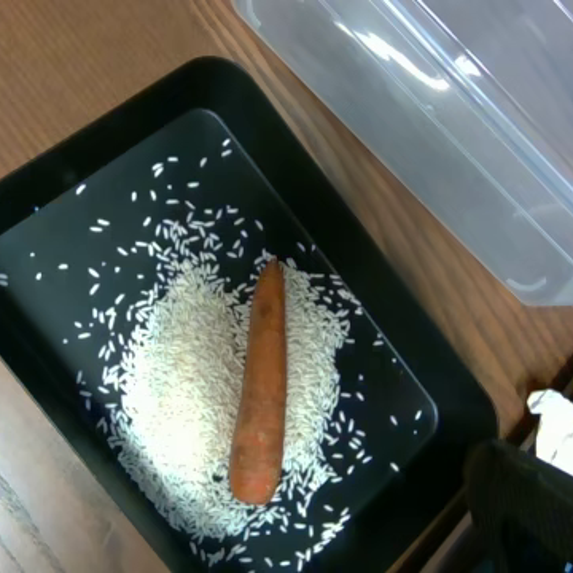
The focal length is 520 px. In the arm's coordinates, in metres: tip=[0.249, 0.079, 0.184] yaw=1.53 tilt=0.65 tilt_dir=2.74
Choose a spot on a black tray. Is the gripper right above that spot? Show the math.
Black tray: at (206, 105)
Going straight down, the gripper lands at: (126, 399)
Error right in the picture: about 0.040 m
Error up in the picture: about 0.169 m
Picture right, in the arm's axes = (cos(yaw), sin(yaw)) = (cos(1.53), sin(1.53)) = (0.041, 0.999)
Picture up, in the arm's axes = (-sin(yaw), cos(yaw)) = (-0.999, 0.041)
Move = error right * picture right + error up * picture up = 0.040 * (0.041, 0.999) + 0.169 * (-0.999, 0.041) = (-0.167, 0.047) m
Goal = tip + move = (0.249, 0.079) + (-0.167, 0.047) = (0.082, 0.126) m
Distance to move = sqrt((-0.167)^2 + 0.047^2) = 0.173 m
Lined up (within 0.02 m)? 0.173 >= 0.02, so no
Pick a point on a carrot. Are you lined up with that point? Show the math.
Carrot: at (258, 436)
Going straight down, the gripper lands at: (126, 399)
Error right in the picture: about 0.065 m
Error up in the picture: about -0.017 m
Picture right, in the arm's axes = (cos(yaw), sin(yaw)) = (cos(1.53), sin(1.53)) = (0.041, 0.999)
Picture up, in the arm's axes = (-sin(yaw), cos(yaw)) = (-0.999, 0.041)
Move = error right * picture right + error up * picture up = 0.065 * (0.041, 0.999) + (-0.017) * (-0.999, 0.041) = (0.020, 0.064) m
Goal = tip + move = (0.249, 0.079) + (0.020, 0.064) = (0.269, 0.143) m
Distance to move = sqrt(0.020^2 + 0.064^2) = 0.067 m
Lined up (within 0.02 m)? 0.067 >= 0.02, so no
